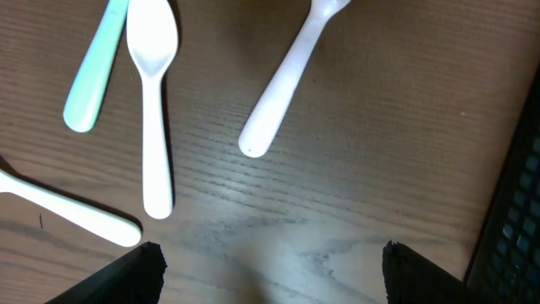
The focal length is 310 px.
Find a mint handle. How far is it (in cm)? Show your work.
Position in the image: (96, 69)
Opposite edges: (88, 48), (114, 57)
Span in the image = sqrt((114 - 88)**2 + (57 - 48)**2) = 28 px
Physical span ~ 1.7 cm
Distance = focal length * physical span / span in the image = 310 * 1.7 / 28 = 18.8 cm
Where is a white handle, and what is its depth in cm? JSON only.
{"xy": [49, 202], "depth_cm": 23.5}
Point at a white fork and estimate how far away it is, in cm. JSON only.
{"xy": [290, 74], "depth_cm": 20.3}
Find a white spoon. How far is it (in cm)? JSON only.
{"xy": [152, 92], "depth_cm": 20.5}
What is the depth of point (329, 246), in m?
0.244
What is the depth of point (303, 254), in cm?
24.7
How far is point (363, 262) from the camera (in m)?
0.247
